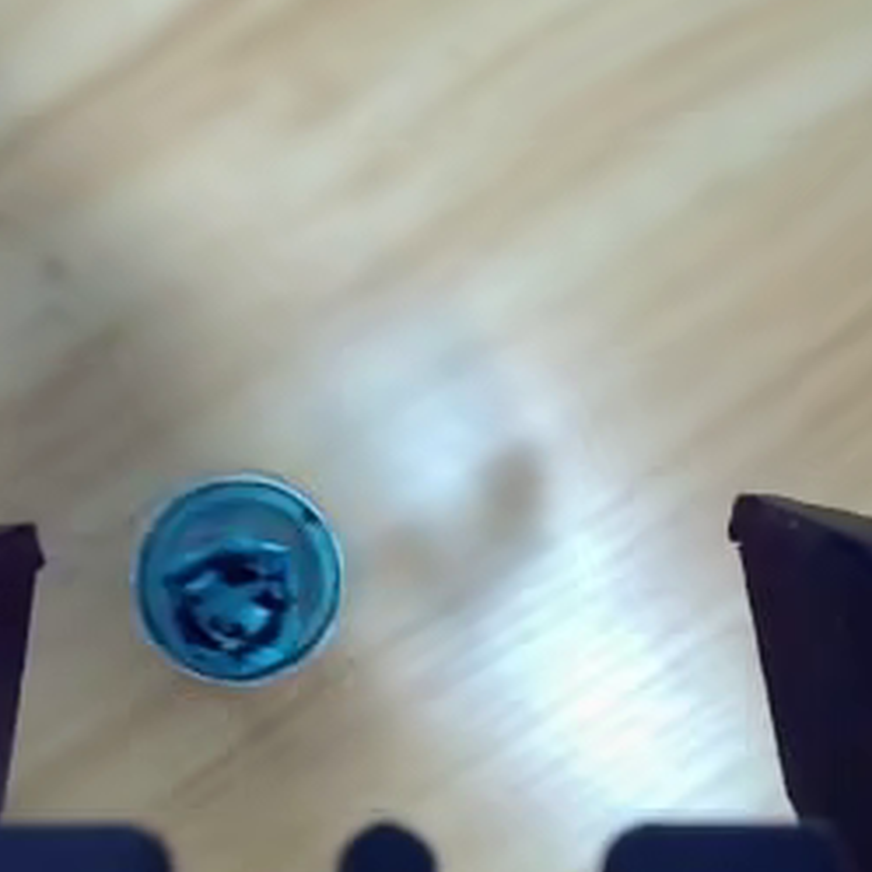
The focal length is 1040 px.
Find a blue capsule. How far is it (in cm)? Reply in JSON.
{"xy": [232, 576], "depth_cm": 16.0}
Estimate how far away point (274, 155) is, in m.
0.171
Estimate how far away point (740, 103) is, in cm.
17.5
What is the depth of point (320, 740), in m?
0.185
